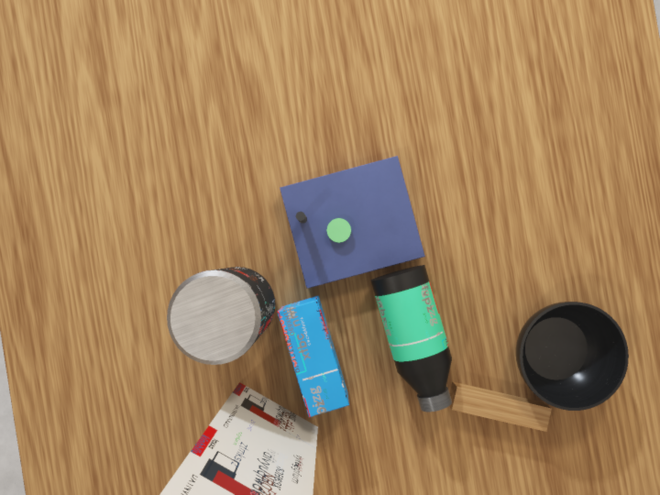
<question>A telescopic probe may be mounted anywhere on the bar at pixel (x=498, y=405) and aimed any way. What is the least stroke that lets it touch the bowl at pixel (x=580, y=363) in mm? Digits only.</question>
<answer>9</answer>
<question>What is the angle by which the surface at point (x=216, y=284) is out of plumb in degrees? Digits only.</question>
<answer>90</answer>
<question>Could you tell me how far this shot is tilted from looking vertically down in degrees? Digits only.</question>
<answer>1</answer>
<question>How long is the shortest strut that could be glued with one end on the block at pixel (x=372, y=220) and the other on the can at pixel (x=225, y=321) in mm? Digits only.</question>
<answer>34</answer>
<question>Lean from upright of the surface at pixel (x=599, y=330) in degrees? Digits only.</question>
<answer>29</answer>
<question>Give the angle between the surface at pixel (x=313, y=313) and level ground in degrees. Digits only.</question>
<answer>0</answer>
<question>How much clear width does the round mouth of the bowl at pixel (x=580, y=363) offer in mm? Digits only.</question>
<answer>94</answer>
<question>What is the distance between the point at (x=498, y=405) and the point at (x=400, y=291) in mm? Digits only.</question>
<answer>151</answer>
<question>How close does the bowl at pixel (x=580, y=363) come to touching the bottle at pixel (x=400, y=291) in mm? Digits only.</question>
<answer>60</answer>
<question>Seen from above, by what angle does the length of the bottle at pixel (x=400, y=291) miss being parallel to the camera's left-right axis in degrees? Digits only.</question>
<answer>74</answer>
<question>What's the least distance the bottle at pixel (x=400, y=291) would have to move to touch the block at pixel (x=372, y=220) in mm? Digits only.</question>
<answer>7</answer>
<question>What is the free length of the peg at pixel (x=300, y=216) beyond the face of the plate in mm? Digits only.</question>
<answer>38</answer>
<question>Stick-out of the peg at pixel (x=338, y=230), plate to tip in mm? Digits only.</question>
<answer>7</answer>
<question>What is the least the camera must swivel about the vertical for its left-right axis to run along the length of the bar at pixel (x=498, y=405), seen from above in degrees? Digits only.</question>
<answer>13</answer>
